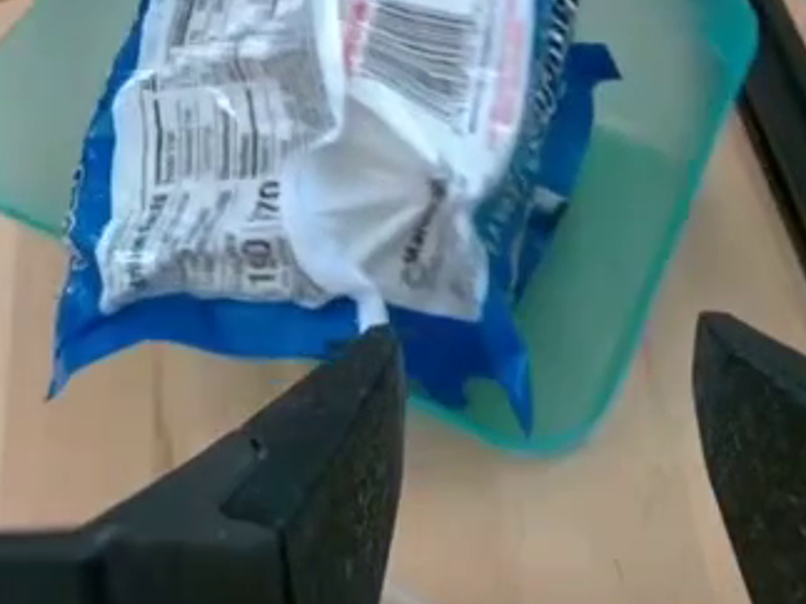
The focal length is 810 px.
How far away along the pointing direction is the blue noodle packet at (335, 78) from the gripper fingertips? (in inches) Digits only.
2.6
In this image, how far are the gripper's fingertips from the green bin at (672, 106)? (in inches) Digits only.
6.6
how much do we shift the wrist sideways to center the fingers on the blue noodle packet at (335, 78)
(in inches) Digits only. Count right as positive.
-1.5
